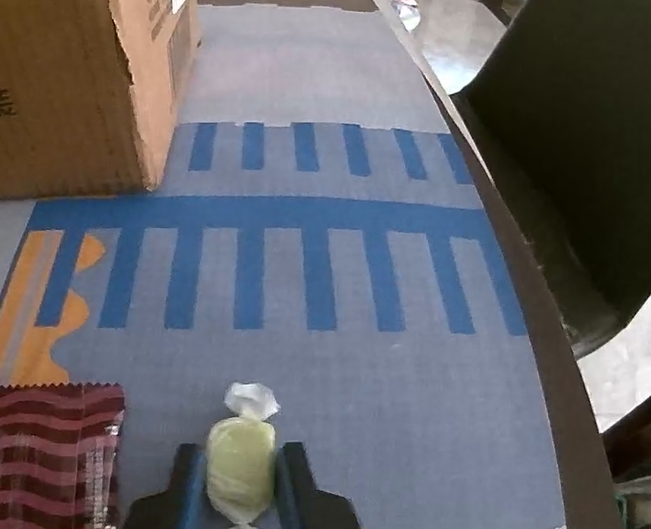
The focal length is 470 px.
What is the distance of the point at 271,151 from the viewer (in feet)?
0.683

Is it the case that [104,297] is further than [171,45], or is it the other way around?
[171,45]

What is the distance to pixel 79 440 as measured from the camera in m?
0.110

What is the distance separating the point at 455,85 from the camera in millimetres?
1867

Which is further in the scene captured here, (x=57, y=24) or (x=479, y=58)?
(x=479, y=58)

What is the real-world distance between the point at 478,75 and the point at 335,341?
660 mm

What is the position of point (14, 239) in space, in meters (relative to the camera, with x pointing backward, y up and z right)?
(-0.160, 0.014, -0.123)

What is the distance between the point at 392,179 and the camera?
0.205m

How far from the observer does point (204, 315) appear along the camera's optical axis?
0.149 m

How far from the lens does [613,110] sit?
46.1 cm

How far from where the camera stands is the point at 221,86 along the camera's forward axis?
0.243 meters

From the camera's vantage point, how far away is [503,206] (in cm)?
20.3

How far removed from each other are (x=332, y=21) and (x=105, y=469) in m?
0.330

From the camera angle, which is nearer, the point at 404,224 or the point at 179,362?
the point at 179,362

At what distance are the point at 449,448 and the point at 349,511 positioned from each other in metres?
0.055

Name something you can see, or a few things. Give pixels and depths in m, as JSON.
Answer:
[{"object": "pale green candy", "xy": [239, 474], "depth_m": 0.110}, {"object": "brown striped bar", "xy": [49, 477], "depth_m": 0.100}, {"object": "worktop", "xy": [311, 354], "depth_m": 0.145}]

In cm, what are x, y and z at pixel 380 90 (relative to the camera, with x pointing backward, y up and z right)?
(-25.7, 9.9, 3.4)

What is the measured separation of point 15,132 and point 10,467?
4.70 inches
